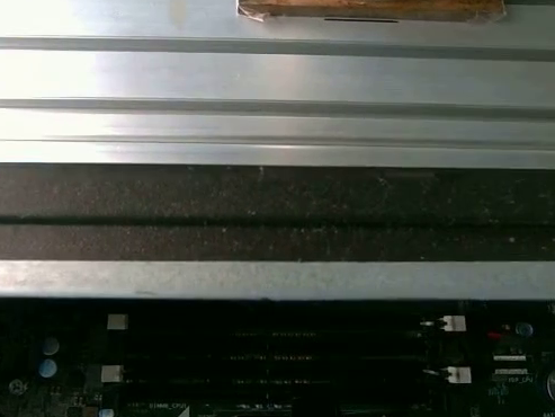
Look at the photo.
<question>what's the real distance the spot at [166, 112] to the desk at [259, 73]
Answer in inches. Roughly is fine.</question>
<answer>2 inches</answer>
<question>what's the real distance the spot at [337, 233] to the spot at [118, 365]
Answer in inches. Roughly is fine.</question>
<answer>6 inches</answer>
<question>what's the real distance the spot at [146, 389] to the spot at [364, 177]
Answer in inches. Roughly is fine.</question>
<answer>7 inches</answer>
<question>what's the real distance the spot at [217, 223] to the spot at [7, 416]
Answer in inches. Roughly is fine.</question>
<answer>7 inches</answer>
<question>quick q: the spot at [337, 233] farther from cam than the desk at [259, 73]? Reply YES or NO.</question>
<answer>NO</answer>
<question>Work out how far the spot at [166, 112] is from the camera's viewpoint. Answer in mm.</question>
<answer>250 millimeters</answer>
